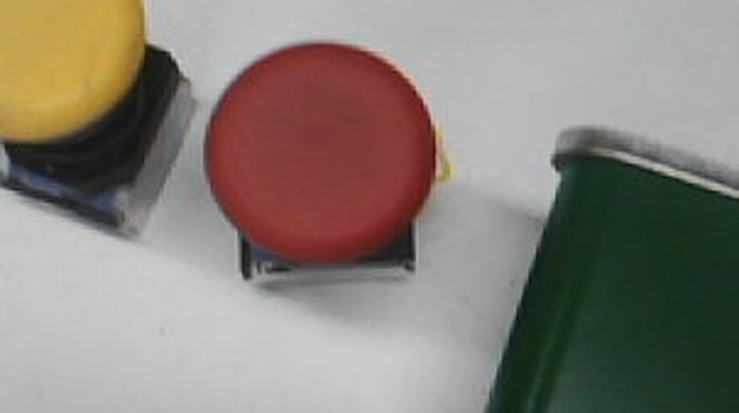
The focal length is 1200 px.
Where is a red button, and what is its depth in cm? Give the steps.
Position in the image: (321, 150)
Edge pixels: (206, 153), (434, 153)
Apparent size = 434 - 206 = 228 px
Actual size ≈ 3.8 cm
Depth = focal length × actual size / apparent size = 1200 × 3.8 / 228 = 20.0 cm
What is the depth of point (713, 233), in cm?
20.7
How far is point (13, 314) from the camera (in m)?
0.266
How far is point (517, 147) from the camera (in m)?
0.282
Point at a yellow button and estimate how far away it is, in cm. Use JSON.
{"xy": [28, 15], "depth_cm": 20.2}
